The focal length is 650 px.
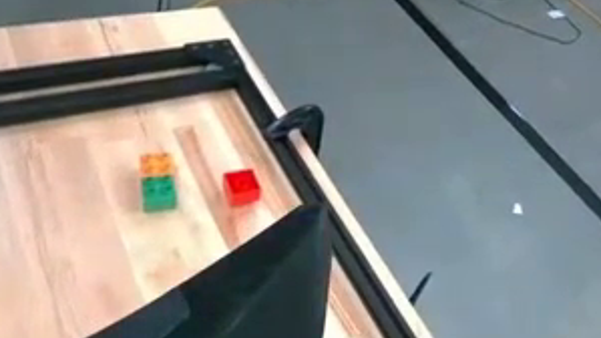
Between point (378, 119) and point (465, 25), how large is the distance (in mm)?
807

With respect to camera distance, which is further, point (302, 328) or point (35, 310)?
point (35, 310)

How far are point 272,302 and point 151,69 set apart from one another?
795 mm

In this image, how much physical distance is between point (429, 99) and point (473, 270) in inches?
29.17

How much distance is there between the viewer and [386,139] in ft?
6.980

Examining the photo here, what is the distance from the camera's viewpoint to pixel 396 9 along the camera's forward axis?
2.713 metres

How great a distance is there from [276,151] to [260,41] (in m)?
1.706

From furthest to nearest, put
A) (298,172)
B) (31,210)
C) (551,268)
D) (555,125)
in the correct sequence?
(555,125)
(551,268)
(298,172)
(31,210)

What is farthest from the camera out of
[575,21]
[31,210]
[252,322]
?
[575,21]

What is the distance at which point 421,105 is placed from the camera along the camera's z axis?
7.444 feet

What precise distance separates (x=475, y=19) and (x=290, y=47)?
0.879 meters

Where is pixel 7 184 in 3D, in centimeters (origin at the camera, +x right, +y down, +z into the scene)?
(-28.3, 1.2, 70.5)

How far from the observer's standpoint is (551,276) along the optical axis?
179.8cm

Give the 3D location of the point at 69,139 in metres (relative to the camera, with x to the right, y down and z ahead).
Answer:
(-0.243, -0.034, 0.757)

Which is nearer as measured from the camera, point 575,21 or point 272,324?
point 272,324

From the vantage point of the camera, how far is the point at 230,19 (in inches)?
98.27

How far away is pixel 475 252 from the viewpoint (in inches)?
72.07

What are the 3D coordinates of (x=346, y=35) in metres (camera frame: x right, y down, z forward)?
(0.184, -0.519, 2.512)

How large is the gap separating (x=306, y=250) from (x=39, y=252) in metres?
0.612

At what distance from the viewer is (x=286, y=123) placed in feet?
2.536

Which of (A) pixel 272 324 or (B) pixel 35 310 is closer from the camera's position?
(A) pixel 272 324

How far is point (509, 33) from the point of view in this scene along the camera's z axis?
8.834 ft

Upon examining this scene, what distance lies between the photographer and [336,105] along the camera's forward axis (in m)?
2.214
